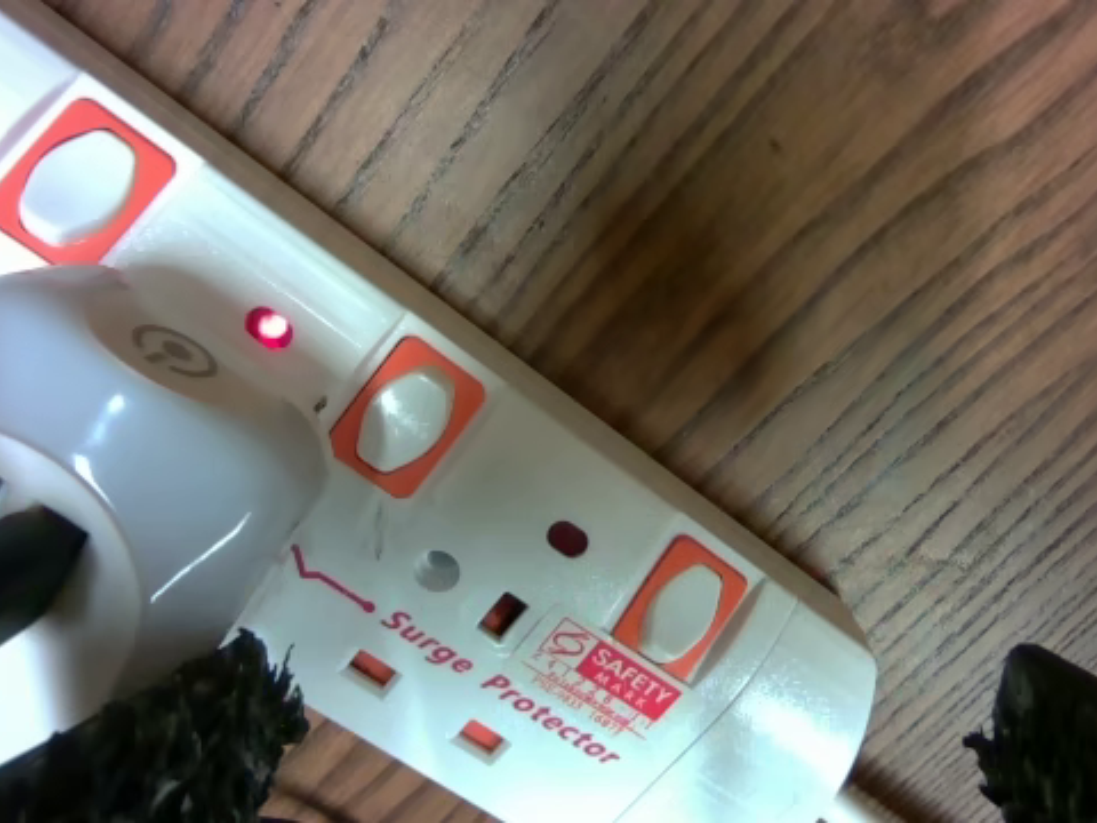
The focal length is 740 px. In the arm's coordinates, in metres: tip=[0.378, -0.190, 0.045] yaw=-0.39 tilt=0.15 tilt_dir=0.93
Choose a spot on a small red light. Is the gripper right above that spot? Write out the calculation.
Small red light: at (268, 323)
Spot straight below the gripper: (633, 576)
Error right in the image: about -0.054 m
Error up in the image: about 0.040 m
Image right, in the arm's axes = (cos(yaw), sin(yaw)) = (cos(-0.39), sin(-0.39)) = (0.925, -0.380)
Image up, in the arm's axes = (-sin(yaw), cos(yaw)) = (0.380, 0.925)
Move = error right * image right + error up * image up = -0.054 * (0.925, -0.380) + 0.040 * (0.380, 0.925) = (-0.035, 0.058) m
New position = tip + move = (0.378, -0.190) + (-0.035, 0.058) = (0.343, -0.132) m
Distance to move = sqrt((-0.035)^2 + 0.058^2) = 0.068 m
Lined up (within 0.02 m)? 0.068 >= 0.02, so no
